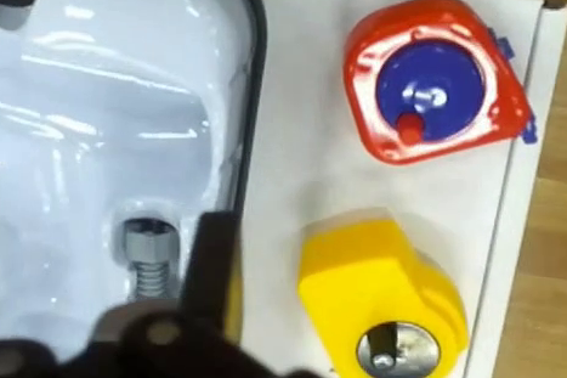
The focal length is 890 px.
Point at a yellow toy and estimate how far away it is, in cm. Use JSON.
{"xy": [384, 304], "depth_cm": 31.5}
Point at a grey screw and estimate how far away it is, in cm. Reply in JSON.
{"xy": [152, 249], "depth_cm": 29.0}
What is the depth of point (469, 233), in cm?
34.5
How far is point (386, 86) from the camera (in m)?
0.295
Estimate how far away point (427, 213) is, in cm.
34.3
